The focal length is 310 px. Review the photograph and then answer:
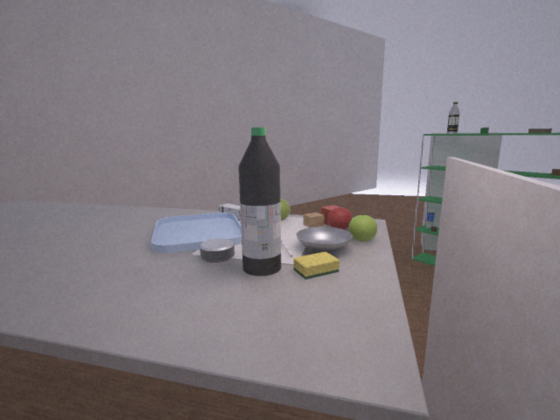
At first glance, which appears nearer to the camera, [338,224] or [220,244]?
[220,244]

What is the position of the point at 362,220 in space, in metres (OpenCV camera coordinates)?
(0.227, 0.028, 0.865)

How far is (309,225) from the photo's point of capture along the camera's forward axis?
102.2 centimetres

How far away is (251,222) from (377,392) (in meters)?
0.38

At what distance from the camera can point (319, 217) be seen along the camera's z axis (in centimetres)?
102.7

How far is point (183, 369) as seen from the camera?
1.375ft

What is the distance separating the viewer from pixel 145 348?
1.497ft

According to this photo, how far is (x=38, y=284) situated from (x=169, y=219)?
0.47 meters

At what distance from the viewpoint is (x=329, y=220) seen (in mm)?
984

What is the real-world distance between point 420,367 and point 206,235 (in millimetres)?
1115

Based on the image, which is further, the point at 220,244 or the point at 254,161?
the point at 220,244

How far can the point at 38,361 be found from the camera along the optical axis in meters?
1.43

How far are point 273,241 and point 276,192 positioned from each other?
0.10 metres

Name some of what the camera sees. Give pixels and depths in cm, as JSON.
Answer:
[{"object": "tray", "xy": [193, 231], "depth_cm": 99.0}, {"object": "bowl", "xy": [324, 238], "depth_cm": 88.5}, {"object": "bottle", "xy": [260, 207], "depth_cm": 64.3}, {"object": "sponge", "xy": [316, 265], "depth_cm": 66.8}]

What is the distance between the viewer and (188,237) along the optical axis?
931 millimetres

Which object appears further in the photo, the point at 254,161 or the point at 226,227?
the point at 226,227

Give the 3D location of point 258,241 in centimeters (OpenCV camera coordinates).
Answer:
(-4.5, 6.5, 66.0)

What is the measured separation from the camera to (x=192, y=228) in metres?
1.02
